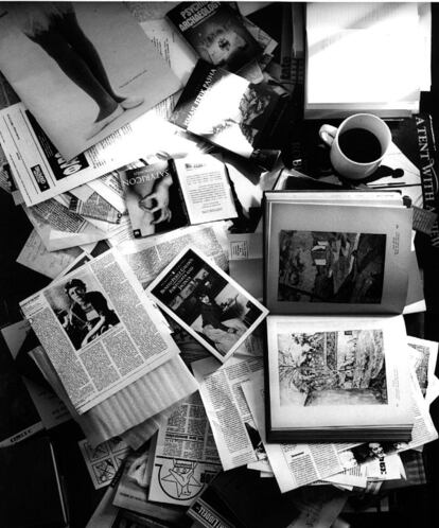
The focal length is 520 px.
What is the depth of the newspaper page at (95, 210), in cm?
102.6
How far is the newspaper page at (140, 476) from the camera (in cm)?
102.0
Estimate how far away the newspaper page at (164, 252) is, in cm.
102.1
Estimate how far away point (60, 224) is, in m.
1.027
